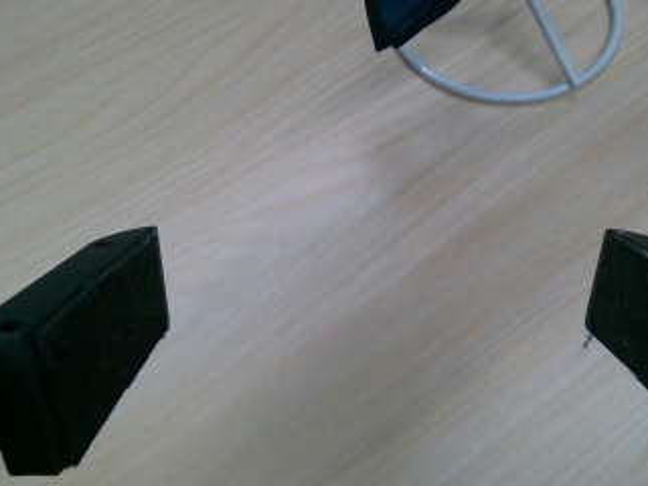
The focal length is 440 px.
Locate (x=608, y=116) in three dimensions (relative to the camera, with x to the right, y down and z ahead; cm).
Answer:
(15.4, -6.9, 22.9)

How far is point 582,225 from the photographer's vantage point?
210 millimetres

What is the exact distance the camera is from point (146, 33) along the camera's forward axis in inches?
11.23

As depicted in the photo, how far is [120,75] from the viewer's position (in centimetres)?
27.4

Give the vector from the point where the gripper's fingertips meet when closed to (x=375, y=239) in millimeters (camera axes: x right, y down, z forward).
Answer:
(10, -4, 108)

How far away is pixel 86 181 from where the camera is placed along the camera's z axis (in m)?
0.249

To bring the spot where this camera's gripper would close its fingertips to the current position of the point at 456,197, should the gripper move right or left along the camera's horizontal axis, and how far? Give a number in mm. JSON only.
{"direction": "right", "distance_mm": 52}

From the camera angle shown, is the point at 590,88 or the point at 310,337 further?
the point at 590,88

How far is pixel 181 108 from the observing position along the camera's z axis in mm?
261

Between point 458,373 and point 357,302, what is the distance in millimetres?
56

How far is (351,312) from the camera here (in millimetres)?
208

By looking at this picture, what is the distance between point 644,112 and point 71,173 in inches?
12.48

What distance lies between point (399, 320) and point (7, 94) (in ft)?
0.896

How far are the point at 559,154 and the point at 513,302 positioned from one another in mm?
86

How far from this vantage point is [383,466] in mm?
183

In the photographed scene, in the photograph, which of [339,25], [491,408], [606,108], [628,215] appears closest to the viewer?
[491,408]

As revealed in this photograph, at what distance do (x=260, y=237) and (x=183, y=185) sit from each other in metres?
0.055

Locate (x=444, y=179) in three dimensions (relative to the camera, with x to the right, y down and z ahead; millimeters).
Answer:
(63, -33, 226)

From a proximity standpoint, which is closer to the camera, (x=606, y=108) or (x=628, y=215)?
(x=628, y=215)

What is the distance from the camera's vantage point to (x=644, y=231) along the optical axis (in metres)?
0.205

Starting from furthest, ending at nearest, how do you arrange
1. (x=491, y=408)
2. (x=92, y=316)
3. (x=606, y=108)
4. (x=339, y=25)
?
(x=339, y=25) > (x=606, y=108) > (x=491, y=408) > (x=92, y=316)

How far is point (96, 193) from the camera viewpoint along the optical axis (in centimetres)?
24.6

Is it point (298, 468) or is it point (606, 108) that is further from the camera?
point (606, 108)

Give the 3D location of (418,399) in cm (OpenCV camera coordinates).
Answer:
(4.1, 6.9, 19.1)

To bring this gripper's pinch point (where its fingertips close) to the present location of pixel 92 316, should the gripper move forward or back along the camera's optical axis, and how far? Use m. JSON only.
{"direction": "back", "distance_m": 0.040}

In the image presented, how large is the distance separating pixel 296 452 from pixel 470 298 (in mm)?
104

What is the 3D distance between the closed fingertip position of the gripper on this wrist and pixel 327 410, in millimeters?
110
